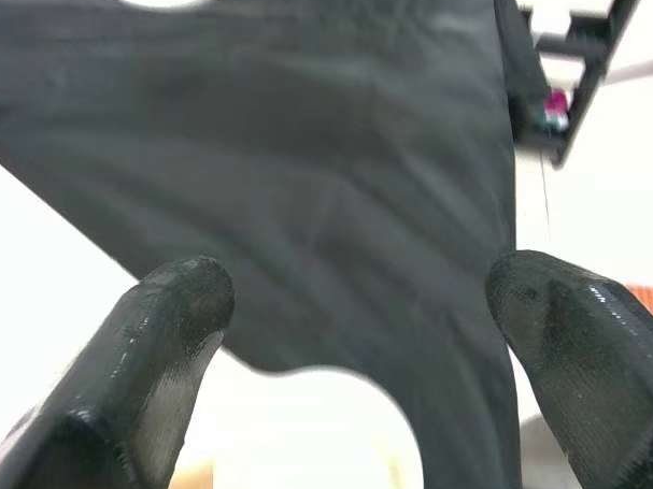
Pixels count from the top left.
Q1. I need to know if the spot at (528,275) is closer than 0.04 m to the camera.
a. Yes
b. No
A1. b.

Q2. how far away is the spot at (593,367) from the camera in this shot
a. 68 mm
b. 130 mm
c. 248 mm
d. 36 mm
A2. a.

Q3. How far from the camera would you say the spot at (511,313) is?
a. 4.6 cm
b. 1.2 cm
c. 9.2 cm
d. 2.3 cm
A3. c.

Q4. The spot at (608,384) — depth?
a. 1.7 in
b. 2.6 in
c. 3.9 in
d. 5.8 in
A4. b.

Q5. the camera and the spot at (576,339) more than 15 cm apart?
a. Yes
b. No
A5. b.

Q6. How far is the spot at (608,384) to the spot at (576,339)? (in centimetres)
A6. 0.8 cm

